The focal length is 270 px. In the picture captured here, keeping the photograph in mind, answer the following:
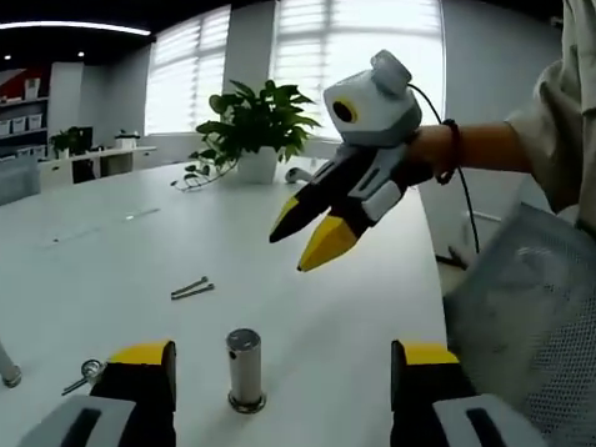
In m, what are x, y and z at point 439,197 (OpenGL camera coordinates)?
(1.266, 0.231, -2.121)

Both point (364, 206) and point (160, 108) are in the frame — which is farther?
point (160, 108)

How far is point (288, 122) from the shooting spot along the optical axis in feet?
2.646

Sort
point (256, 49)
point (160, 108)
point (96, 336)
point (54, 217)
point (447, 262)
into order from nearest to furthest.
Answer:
point (96, 336)
point (54, 217)
point (447, 262)
point (256, 49)
point (160, 108)

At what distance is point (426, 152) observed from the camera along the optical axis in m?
0.216

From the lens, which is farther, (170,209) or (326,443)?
(170,209)

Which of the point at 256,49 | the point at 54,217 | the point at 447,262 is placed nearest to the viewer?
the point at 54,217

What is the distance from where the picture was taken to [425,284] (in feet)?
1.101

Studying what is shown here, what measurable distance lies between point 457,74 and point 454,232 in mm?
1439

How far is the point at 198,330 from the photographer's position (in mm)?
217

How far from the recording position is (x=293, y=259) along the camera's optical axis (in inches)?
14.90

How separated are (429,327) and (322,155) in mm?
2323

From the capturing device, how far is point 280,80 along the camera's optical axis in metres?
2.475

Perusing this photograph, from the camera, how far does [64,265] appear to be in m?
0.265

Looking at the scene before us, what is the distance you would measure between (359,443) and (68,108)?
5.727 m

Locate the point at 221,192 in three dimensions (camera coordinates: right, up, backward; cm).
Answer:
(-21.5, 8.8, -72.6)

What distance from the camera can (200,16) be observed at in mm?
2659

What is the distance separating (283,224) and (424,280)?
23.6cm

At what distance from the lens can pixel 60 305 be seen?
193 millimetres

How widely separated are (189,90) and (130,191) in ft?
9.929

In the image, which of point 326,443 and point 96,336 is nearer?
point 326,443

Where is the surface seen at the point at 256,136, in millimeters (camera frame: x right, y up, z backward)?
(-126, 272, -789)

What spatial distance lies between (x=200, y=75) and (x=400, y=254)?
11.358 feet
